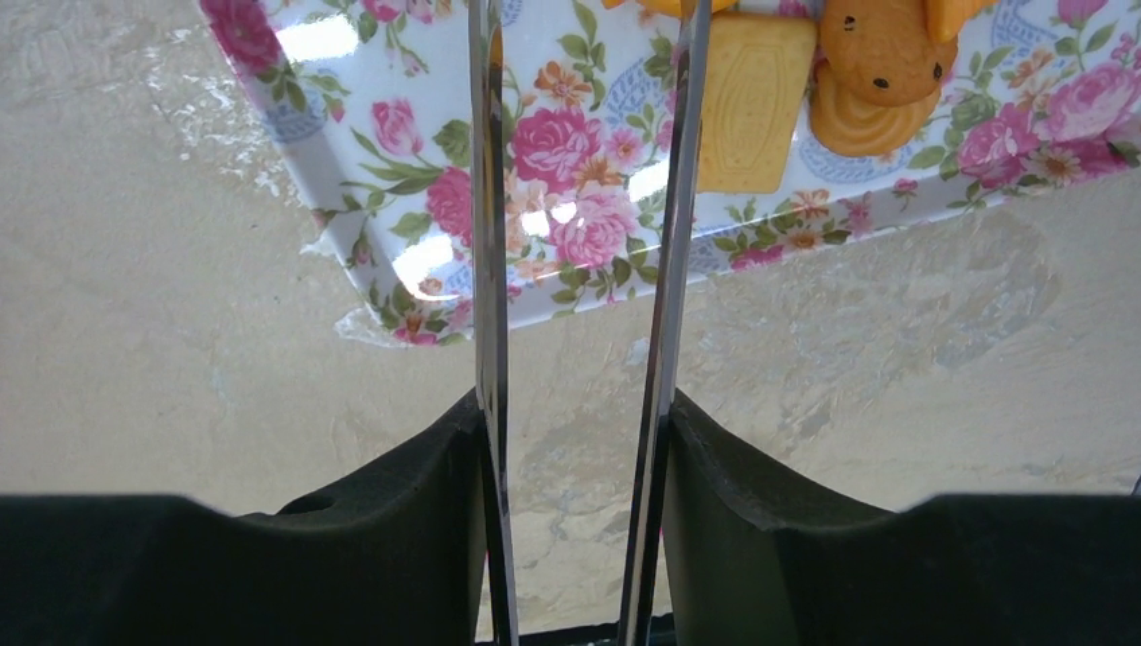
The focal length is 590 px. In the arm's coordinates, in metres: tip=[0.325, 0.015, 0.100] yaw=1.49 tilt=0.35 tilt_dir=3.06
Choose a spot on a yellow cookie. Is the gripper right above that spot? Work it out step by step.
Yellow cookie: pixel (762, 46)
Where the gripper would land: (577, 253)
Offset right in the picture ≈ 0.056 m
Offset up in the picture ≈ 0.073 m
Picture right, in the arm's axes = (cos(yaw), sin(yaw)) = (cos(1.49), sin(1.49)) = (0.081, 0.997)
Picture up, in the arm's axes = (-sin(yaw), cos(yaw)) = (-0.997, 0.081)
Move = offset right · picture right + offset up · picture up = 0.056 · (0.081, 0.997) + 0.073 · (-0.997, 0.081) = (-0.068, 0.062) m
Target = tip + move = (0.325, 0.015) + (-0.068, 0.062) = (0.257, 0.077) m
Length of the move = √((-0.068)² + 0.062²) = 0.092 m
Lined up (within 0.02 m)? 0.092 ≥ 0.02, so no
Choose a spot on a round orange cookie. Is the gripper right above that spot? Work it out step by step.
Round orange cookie: pixel (861, 128)
Where the gripper would land: (577, 253)
Offset right in the picture ≈ 0.092 m
Offset up in the picture ≈ 0.050 m
Picture right, in the arm's axes = (cos(yaw), sin(yaw)) = (cos(1.49), sin(1.49)) = (0.081, 0.997)
Picture up, in the arm's axes = (-sin(yaw), cos(yaw)) = (-0.997, 0.081)
Move = offset right · picture right + offset up · picture up = 0.092 · (0.081, 0.997) + 0.050 · (-0.997, 0.081) = (-0.042, 0.096) m
Target = tip + move = (0.325, 0.015) + (-0.042, 0.096) = (0.283, 0.111) m
Length of the move = √((-0.042)² + 0.096²) = 0.105 m
Lined up (within 0.02 m)? 0.105 ≥ 0.02, so no
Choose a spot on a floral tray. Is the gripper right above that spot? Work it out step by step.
Floral tray: pixel (350, 67)
Where the gripper would land: (577, 253)
Offset right in the picture ≈ -0.073 m
Offset up in the picture ≈ 0.066 m
Picture right, in the arm's axes = (cos(yaw), sin(yaw)) = (cos(1.49), sin(1.49)) = (0.081, 0.997)
Picture up, in the arm's axes = (-sin(yaw), cos(yaw)) = (-0.997, 0.081)
Move = offset right · picture right + offset up · picture up = -0.073 · (0.081, 0.997) + 0.066 · (-0.997, 0.081) = (-0.072, -0.067) m
Target = tip + move = (0.325, 0.015) + (-0.072, -0.067) = (0.253, -0.052) m
Length of the move = √((-0.072)² + (-0.067)²) = 0.098 m
Lined up (within 0.02 m)? 0.098 ≥ 0.02, so no
